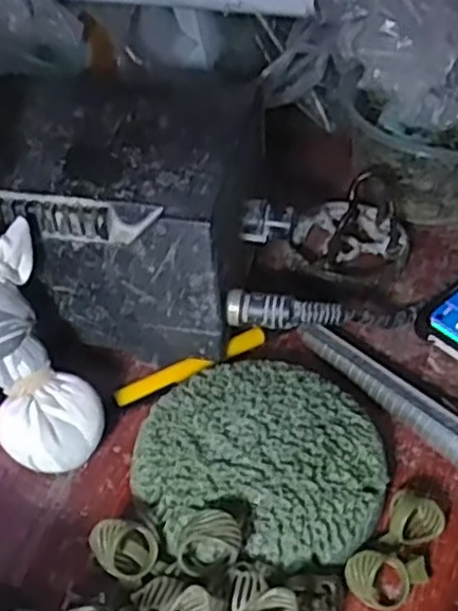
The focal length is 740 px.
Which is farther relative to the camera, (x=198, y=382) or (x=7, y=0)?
(x=7, y=0)

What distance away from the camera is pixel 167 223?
302 millimetres

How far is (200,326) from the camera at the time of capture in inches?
13.21

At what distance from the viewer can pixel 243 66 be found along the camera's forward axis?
477mm

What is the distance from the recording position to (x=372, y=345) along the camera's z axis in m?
0.382

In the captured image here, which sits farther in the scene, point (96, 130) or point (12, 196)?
point (96, 130)

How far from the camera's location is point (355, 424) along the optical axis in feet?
1.036

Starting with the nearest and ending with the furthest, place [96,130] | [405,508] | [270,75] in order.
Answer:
[405,508] → [96,130] → [270,75]

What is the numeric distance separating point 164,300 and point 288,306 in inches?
2.25

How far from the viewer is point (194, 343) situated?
1.130 ft

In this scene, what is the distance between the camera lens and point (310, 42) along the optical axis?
429 mm

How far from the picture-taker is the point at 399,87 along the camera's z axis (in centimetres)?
39.6

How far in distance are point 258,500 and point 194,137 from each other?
0.540 ft

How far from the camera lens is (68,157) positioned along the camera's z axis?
33.9 cm

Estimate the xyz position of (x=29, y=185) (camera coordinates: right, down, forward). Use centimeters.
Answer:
(-8.4, -4.9, 32.1)

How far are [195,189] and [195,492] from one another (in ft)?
0.410

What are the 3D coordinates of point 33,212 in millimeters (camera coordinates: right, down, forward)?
(-82, -37, 317)

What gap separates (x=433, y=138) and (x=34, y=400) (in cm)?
25.3

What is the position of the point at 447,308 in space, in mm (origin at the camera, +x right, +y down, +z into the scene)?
(112, 3, 383)

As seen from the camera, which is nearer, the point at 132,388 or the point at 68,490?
the point at 68,490

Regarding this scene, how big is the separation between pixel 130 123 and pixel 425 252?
0.614 ft

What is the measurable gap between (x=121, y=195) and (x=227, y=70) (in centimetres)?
20.3

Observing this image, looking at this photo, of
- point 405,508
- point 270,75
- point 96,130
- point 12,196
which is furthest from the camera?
point 270,75
